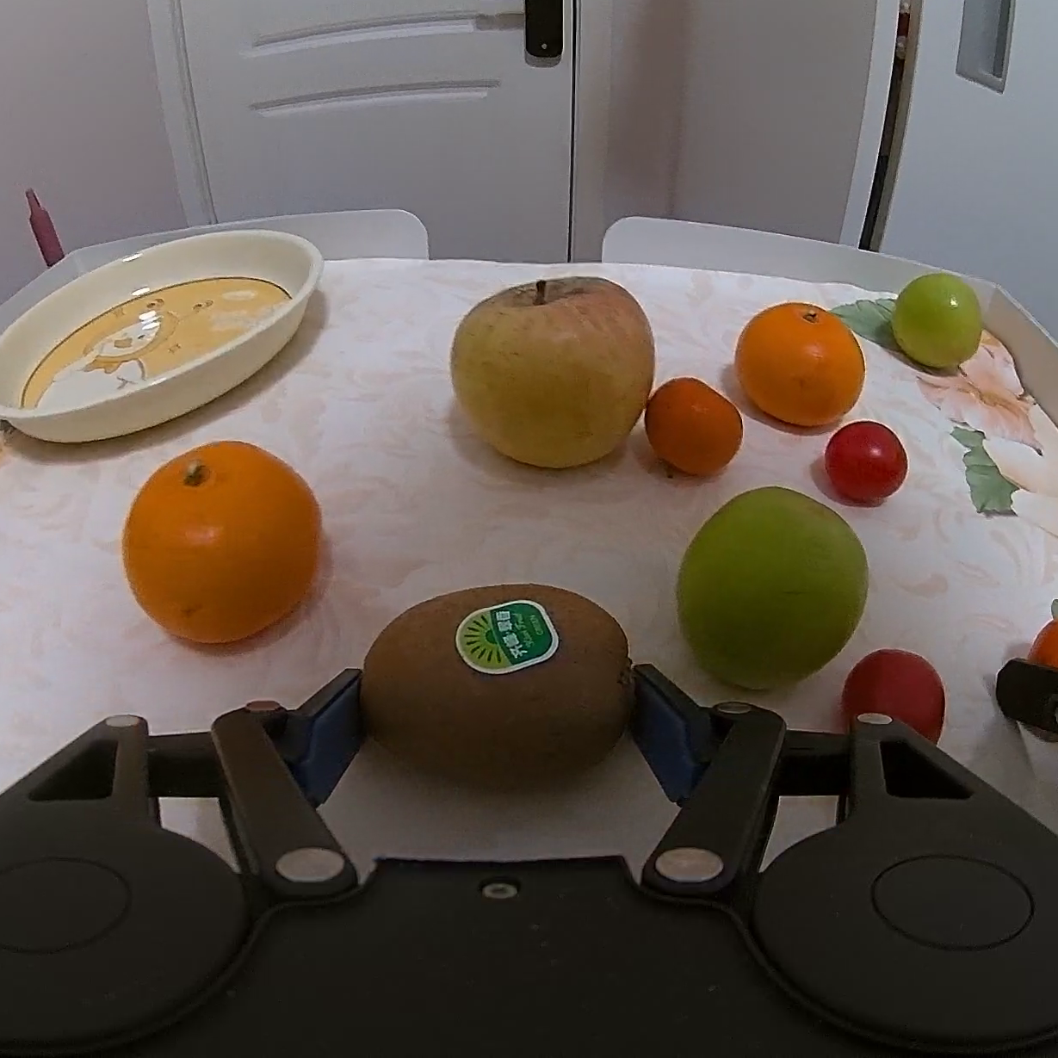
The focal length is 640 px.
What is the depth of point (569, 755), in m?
0.123
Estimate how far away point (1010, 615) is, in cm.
17.5
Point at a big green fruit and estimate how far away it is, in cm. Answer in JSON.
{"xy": [772, 585], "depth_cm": 14.2}
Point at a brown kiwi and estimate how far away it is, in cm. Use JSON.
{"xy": [497, 684], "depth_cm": 12.2}
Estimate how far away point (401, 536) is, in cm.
20.6
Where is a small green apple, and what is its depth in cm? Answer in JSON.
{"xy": [937, 320], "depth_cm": 26.7}
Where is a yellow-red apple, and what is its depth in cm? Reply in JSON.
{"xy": [553, 370], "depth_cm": 19.0}
